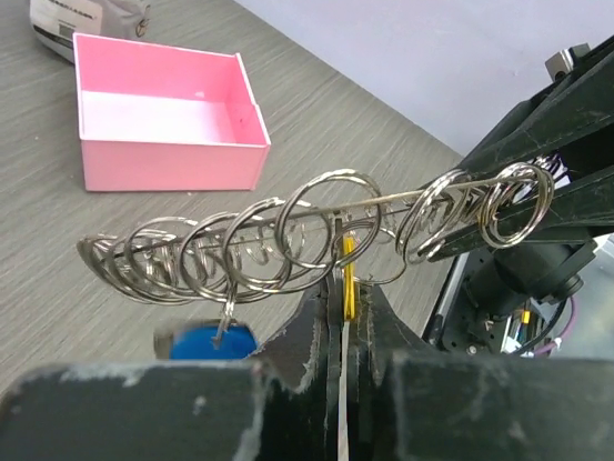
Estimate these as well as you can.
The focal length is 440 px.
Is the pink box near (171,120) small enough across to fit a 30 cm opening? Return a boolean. True
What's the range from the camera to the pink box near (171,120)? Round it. 20 in
